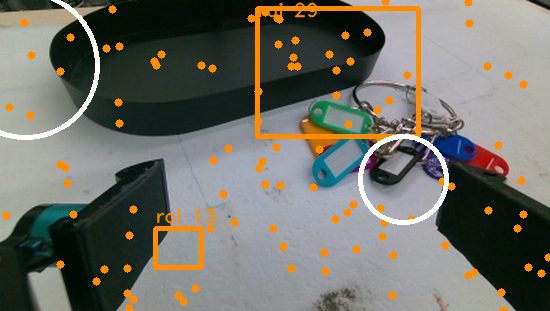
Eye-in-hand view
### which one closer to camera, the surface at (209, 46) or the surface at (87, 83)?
the surface at (87, 83)

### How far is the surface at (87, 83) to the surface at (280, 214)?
18.7 cm

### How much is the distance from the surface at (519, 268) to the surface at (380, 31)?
27.9 cm

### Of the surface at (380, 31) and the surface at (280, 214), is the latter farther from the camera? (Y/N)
N

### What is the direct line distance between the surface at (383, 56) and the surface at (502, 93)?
13.0 cm

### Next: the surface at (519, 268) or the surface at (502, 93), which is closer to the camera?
the surface at (519, 268)

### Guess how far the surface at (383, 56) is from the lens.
31.7 cm

